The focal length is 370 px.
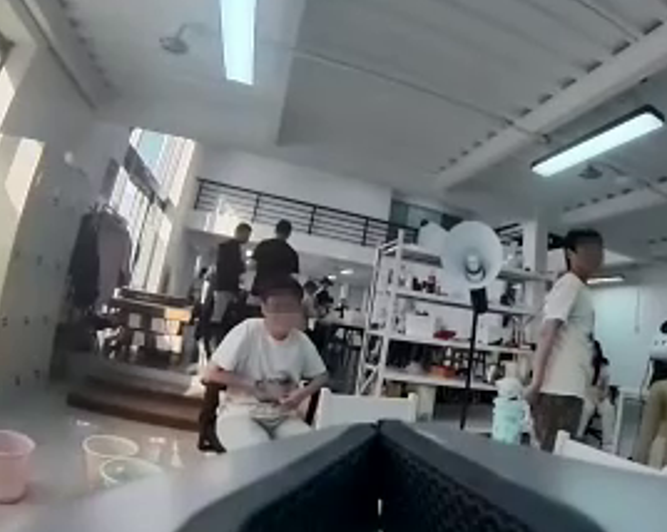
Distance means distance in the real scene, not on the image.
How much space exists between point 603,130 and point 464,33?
3.808 feet

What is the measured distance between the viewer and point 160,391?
10.438 ft

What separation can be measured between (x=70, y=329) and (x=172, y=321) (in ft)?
3.668

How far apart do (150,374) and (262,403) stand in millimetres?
2101

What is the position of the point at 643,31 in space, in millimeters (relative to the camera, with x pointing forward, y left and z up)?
(1505, -1762, 1349)

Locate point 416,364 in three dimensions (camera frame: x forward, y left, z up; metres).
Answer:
(3.967, -0.891, -1.078)

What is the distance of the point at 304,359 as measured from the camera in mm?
1840

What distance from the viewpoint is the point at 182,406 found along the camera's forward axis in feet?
10.067

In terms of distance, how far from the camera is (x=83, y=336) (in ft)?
12.246

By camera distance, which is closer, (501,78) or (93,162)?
(501,78)

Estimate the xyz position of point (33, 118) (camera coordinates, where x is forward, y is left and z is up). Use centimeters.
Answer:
(249.8, 243.2, 113.7)

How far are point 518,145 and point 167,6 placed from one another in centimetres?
287.8

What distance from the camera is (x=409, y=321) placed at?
3.791 metres

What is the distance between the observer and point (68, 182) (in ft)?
8.709

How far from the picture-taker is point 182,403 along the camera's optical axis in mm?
3105

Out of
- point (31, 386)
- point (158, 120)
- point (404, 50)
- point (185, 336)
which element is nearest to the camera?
point (404, 50)

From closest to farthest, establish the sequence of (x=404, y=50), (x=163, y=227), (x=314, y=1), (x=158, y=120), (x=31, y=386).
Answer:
(x=314, y=1)
(x=404, y=50)
(x=31, y=386)
(x=158, y=120)
(x=163, y=227)

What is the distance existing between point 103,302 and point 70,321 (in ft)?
1.346

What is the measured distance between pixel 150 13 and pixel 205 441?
9.075ft

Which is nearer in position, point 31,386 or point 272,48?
point 272,48

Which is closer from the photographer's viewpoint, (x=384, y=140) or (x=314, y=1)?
(x=314, y=1)

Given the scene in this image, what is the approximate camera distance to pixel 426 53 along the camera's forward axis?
2.263 meters

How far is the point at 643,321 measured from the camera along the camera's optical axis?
434.7cm
